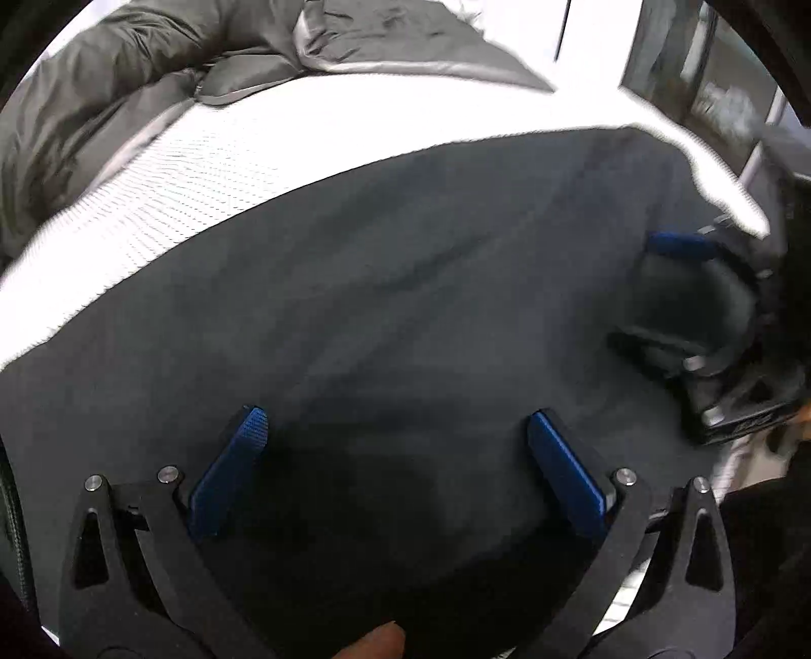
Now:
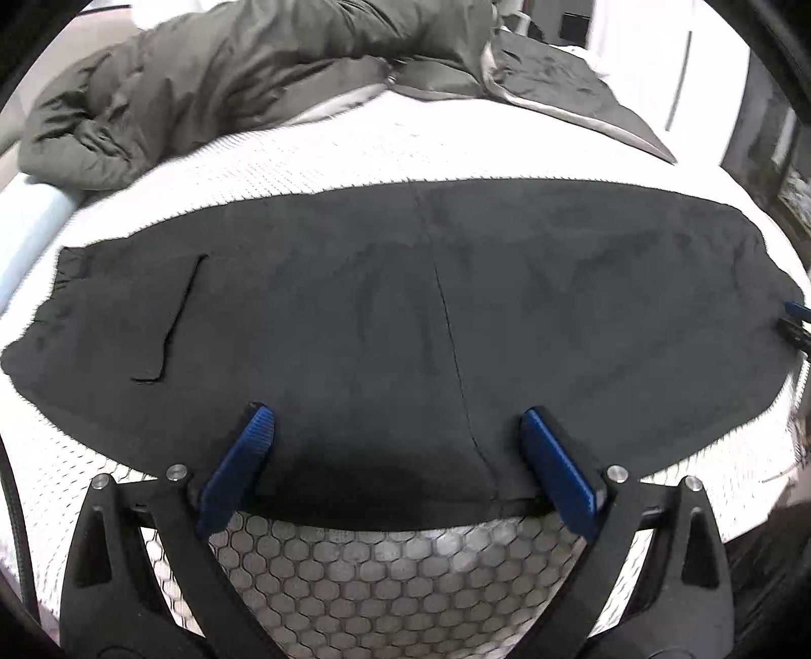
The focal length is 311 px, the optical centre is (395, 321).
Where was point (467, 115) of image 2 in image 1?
[272, 105]
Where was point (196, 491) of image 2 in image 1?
on the gripper
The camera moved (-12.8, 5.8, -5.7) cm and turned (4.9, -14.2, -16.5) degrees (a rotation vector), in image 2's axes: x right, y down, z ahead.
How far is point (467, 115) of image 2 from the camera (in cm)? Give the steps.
In image 1: (272, 105)
Lens distortion: too large to triangulate
Estimated depth ~ 46.9 cm
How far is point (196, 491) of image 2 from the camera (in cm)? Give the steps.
In image 1: it moves with the camera, so can't triangulate
Estimated depth ~ 6.1 cm
